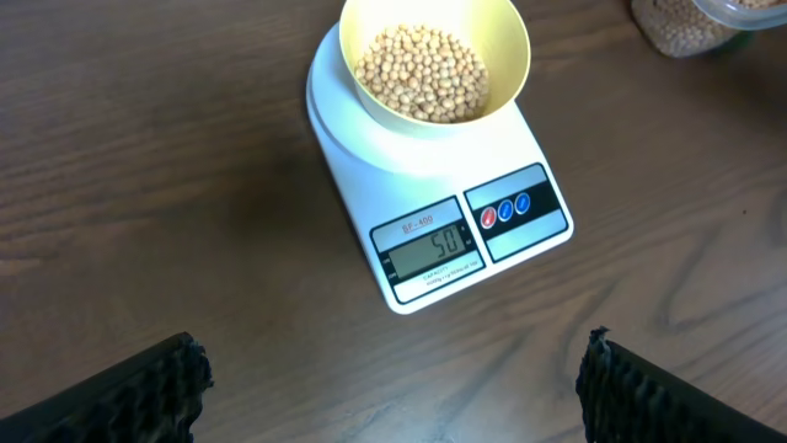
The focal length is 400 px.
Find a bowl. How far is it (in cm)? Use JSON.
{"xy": [485, 22], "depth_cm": 27.3}
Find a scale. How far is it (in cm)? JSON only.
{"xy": [455, 202], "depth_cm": 28.1}
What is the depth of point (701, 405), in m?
0.07
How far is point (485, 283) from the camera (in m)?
0.29
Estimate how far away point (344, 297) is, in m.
0.28
